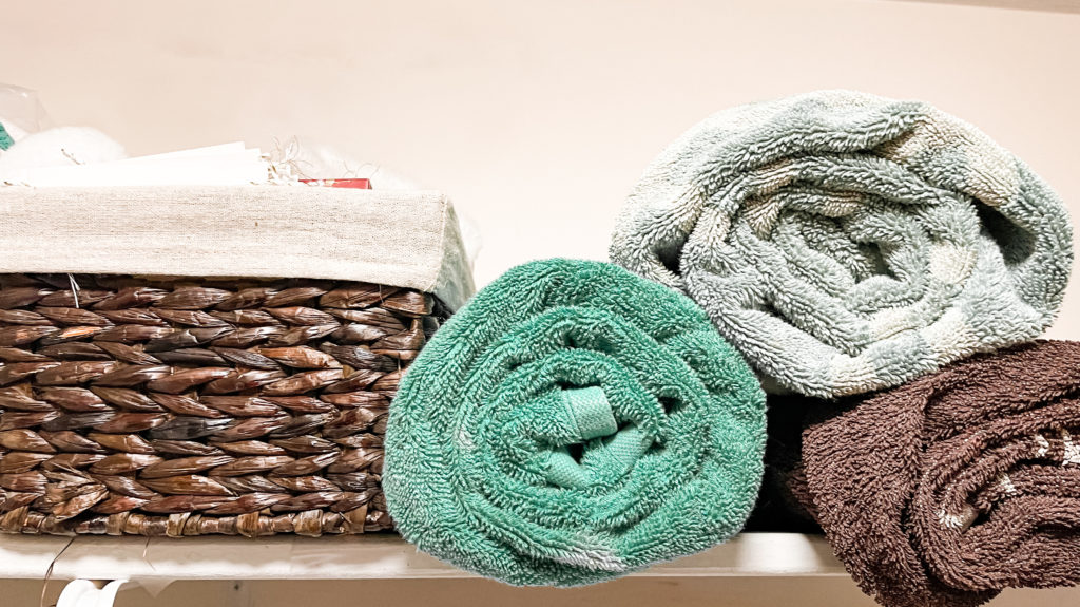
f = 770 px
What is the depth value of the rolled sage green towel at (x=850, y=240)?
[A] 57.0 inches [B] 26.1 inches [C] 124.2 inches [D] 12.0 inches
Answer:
D
